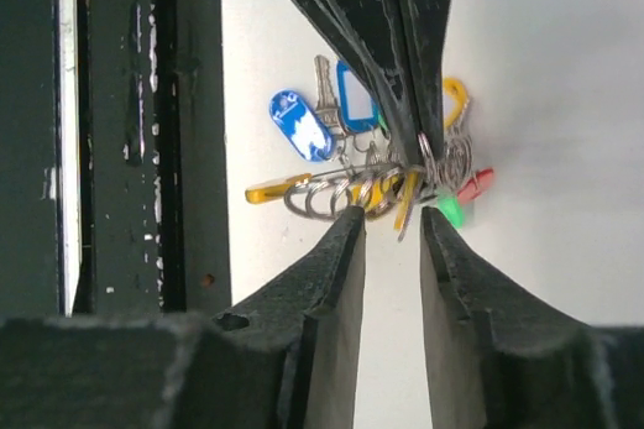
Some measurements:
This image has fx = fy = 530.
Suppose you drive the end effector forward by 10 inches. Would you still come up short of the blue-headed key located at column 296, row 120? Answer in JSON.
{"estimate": false}
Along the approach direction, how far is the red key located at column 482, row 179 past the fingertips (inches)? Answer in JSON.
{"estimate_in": 4.4}
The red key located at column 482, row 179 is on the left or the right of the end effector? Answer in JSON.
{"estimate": "right"}
